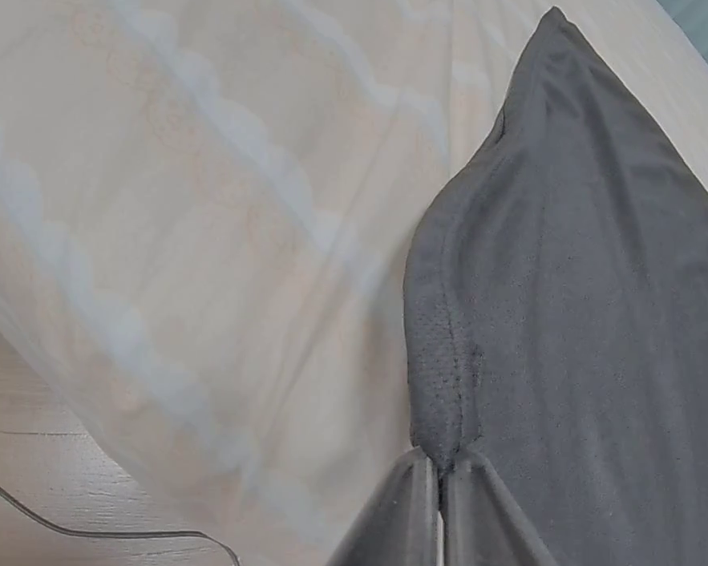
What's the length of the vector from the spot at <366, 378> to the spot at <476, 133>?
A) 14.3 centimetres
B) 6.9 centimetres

A

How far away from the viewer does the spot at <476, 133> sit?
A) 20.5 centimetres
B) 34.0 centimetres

A

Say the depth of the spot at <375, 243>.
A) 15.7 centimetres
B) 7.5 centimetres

A

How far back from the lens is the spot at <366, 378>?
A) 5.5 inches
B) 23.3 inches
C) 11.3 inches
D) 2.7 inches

A

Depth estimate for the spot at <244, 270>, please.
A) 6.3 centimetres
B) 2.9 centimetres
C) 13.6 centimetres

C

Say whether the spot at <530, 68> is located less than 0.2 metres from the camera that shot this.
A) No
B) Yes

A

